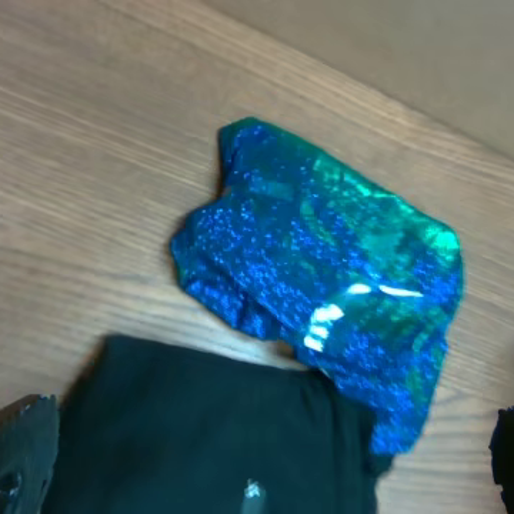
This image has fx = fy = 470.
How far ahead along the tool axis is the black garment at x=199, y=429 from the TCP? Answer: 14.6 centimeters in the pointing direction.
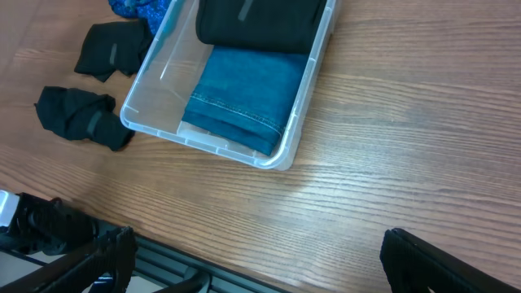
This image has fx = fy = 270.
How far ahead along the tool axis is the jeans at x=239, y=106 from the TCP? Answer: 35.6 centimeters in the pointing direction.
